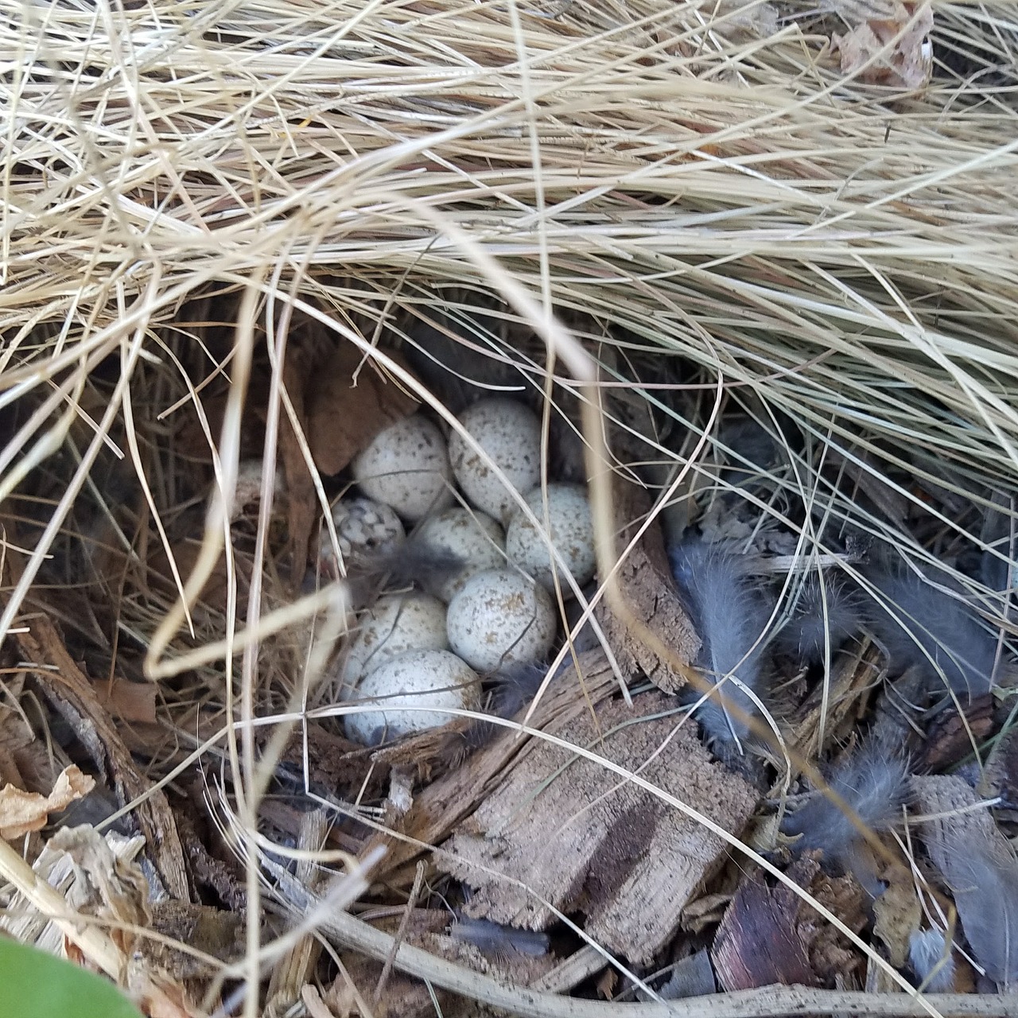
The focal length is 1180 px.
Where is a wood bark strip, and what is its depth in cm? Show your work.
Position in the image: (105, 747)
Edge pixels: (28, 621), (188, 900)
Apparent size = sqrt((188 - 28)^2 + (900 - 621)^2) = 322 px
Physical size ≈ 6.7 cm
Depth = focal length * physical size / apparent size = 1180 * 6.7 / 322 = 24.6 cm
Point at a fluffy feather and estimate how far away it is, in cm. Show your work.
Position in the image: (724, 633)
Edge pixels: (708, 544), (742, 741)
Apparent size = sqrt((742 - 708)^2 + (741 - 544)^2) = 200 px
Physical size ≈ 4.2 cm
Depth = focal length * physical size / apparent size = 1180 * 4.2 / 200 = 24.8 cm
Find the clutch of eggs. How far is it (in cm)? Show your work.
Position in the image: (491, 574)
Edge pixels: (406, 733), (512, 400)
Apparent size = sqrt((512 - 406)^2 + (733 - 400)^2) = 349 px
Physical size ≈ 8.4 cm
Depth = focal length * physical size / apparent size = 1180 * 8.4 / 349 = 28.4 cm
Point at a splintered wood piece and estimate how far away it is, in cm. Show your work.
Position in the image: (600, 829)
Edge pixels: (469, 884), (735, 775)
Apparent size = sqrt((735 - 469)^2 + (884 - 775)^2) = 287 px
Physical size ≈ 5.7 cm
Depth = focal length * physical size / apparent size = 1180 * 5.7 / 287 = 23.4 cm
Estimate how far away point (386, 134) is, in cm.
22.7
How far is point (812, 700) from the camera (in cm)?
24.9
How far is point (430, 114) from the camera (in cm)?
23.0
